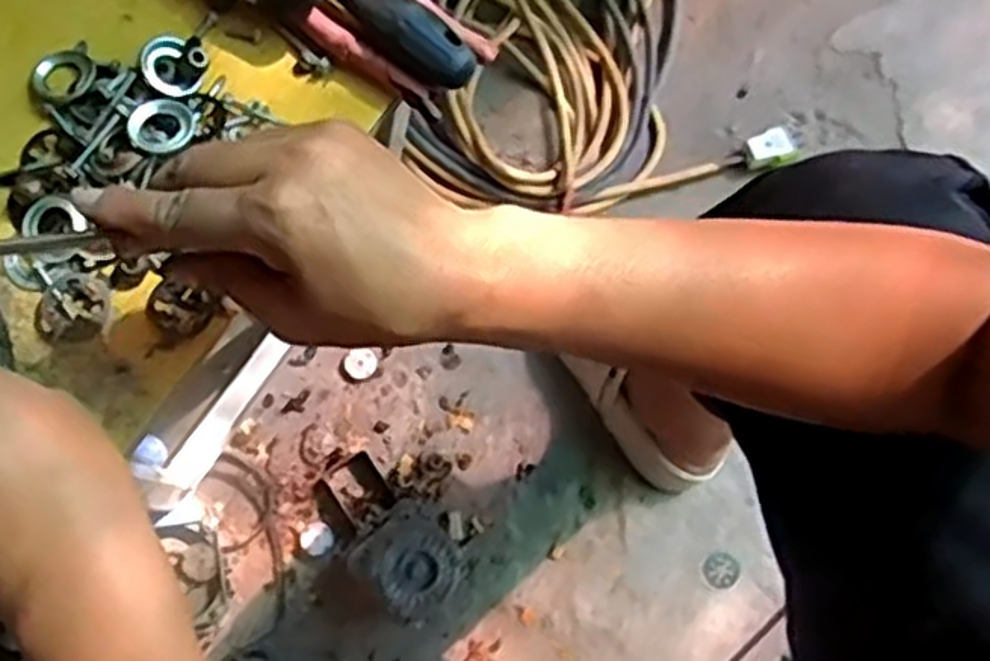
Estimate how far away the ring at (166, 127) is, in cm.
46.9
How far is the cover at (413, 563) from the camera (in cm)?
82.4
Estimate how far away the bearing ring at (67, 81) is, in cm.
48.2
